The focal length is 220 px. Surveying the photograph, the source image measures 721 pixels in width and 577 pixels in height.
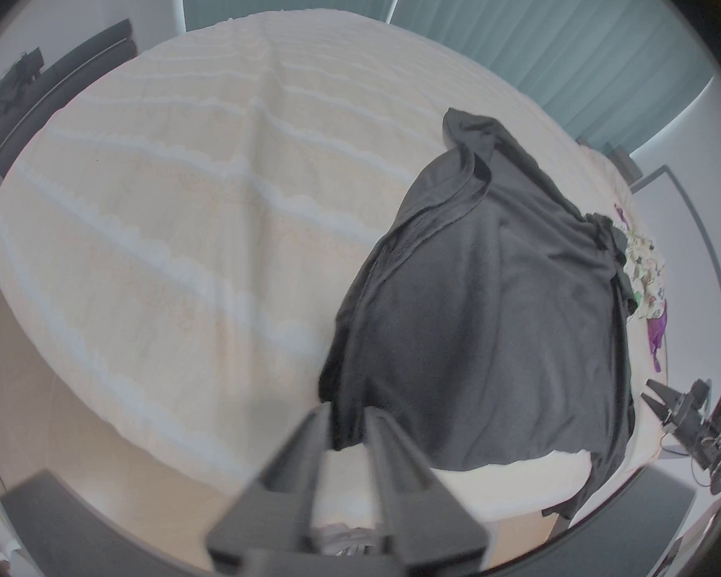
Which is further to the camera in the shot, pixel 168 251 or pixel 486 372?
pixel 486 372

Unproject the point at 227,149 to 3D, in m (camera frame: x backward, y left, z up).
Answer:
(-0.129, 0.097, 0.106)

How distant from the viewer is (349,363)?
0.10 metres

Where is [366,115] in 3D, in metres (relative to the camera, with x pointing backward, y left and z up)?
(-0.187, -0.008, 0.176)

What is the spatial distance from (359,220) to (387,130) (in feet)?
0.41

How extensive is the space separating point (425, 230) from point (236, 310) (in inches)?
5.03

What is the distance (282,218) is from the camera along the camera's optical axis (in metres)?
0.12

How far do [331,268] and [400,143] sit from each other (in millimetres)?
151

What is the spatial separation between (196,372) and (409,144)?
243mm

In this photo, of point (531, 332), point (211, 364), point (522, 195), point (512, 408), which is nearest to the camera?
point (211, 364)

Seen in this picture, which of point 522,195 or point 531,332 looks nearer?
point 531,332

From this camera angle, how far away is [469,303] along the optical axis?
0.14m

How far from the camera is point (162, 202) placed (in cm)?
10.4

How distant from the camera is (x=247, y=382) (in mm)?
89

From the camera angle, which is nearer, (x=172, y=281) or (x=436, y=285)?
(x=172, y=281)

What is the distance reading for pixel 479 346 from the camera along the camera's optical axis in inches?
4.86

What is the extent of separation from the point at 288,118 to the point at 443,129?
0.572 feet

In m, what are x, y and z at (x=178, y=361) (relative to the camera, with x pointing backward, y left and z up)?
(-0.083, 0.090, -0.036)

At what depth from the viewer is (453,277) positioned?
5.52 inches

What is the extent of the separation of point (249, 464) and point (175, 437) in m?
0.04

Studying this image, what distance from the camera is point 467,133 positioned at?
21.6cm

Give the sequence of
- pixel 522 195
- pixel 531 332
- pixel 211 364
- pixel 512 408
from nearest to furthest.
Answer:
1. pixel 211 364
2. pixel 512 408
3. pixel 531 332
4. pixel 522 195

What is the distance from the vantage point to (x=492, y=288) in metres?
0.14
